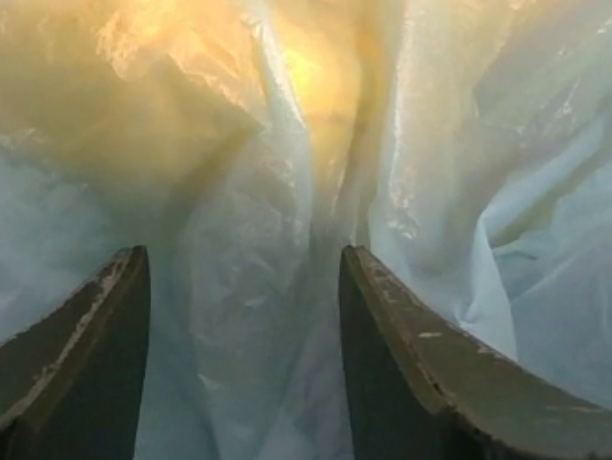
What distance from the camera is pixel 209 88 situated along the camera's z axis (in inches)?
5.19

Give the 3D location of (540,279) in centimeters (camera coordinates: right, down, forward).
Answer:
(4.7, 1.0, 16.4)

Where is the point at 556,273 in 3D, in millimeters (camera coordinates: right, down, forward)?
(50, 9, 164)

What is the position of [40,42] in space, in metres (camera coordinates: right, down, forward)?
(-0.043, -0.031, 0.124)

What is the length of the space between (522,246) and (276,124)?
0.192 feet

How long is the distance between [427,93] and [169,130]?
0.050 meters

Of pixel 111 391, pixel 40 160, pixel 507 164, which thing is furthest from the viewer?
pixel 507 164

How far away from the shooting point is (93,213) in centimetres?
13.4

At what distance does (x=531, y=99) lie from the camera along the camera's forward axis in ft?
0.524

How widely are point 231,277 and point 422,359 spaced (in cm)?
5.2

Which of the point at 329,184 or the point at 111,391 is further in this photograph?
the point at 329,184

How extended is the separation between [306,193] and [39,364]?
0.206 feet

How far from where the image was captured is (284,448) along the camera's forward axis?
0.141 m

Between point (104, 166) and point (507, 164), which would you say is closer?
point (104, 166)

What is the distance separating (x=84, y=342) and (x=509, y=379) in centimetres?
5.0

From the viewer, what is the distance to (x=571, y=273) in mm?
164

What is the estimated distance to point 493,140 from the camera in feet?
0.514

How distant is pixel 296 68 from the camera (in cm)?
14.1

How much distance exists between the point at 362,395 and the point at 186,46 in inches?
2.48

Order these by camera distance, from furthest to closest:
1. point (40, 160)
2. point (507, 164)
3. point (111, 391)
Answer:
1. point (507, 164)
2. point (40, 160)
3. point (111, 391)

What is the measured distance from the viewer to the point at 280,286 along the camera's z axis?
0.139 m

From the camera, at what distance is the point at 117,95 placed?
0.128 m

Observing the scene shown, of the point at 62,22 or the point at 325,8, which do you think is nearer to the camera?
the point at 62,22
